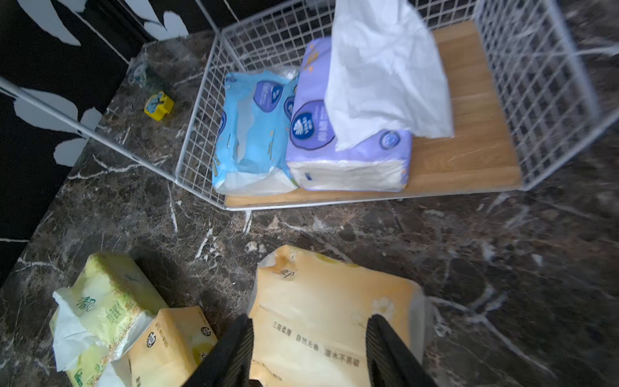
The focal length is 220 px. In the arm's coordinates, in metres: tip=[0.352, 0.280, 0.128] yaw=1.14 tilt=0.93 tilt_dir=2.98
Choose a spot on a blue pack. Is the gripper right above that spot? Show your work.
Blue pack: at (250, 170)
Spot straight below the gripper: (337, 315)
Error right in the picture ≈ -0.074 m
Error up in the picture ≈ 0.113 m
Picture right, in the arm's axes = (cos(yaw), sin(yaw)) = (cos(1.14), sin(1.14)) = (0.418, 0.909)
Picture up, in the arm's axes = (-sin(yaw), cos(yaw)) = (-0.909, 0.418)
Move = error right × picture right + error up × picture up = -0.074 × (0.418, 0.909) + 0.113 × (-0.909, 0.418) = (-0.134, -0.020) m
Target = tip + move = (0.352, 0.280) + (-0.134, -0.020) = (0.218, 0.260) m
Distance to move = √((-0.134)² + (-0.020)²) = 0.135 m
Lined up (within 0.02 m)? 0.135 ≥ 0.02, so no
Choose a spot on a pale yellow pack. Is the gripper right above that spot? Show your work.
Pale yellow pack: at (177, 342)
Spot straight below the gripper: (337, 315)
Error right in the picture ≈ -0.143 m
Error up in the picture ≈ -0.023 m
Picture right, in the arm's axes = (cos(yaw), sin(yaw)) = (cos(1.14), sin(1.14)) = (0.418, 0.909)
Picture up, in the arm's axes = (-sin(yaw), cos(yaw)) = (-0.909, 0.418)
Move = error right × picture right + error up × picture up = -0.143 × (0.418, 0.909) + (-0.023) × (-0.909, 0.418) = (-0.039, -0.140) m
Target = tip + move = (0.352, 0.280) + (-0.039, -0.140) = (0.313, 0.140) m
Distance to move = √((-0.039)² + (-0.140)²) = 0.145 m
Lined up (within 0.02 m)? 0.145 ≥ 0.02, so no
